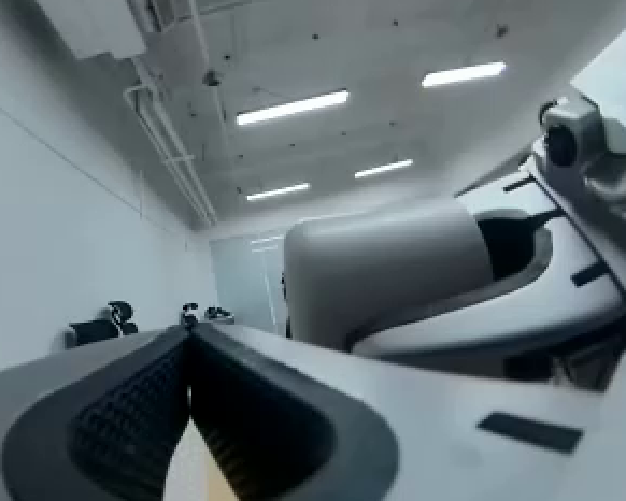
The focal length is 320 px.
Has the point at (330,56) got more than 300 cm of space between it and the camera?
yes

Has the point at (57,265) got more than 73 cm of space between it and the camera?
yes

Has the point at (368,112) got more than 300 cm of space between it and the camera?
yes

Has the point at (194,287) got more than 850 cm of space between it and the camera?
no

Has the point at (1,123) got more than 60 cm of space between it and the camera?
yes

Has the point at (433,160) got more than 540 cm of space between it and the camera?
yes

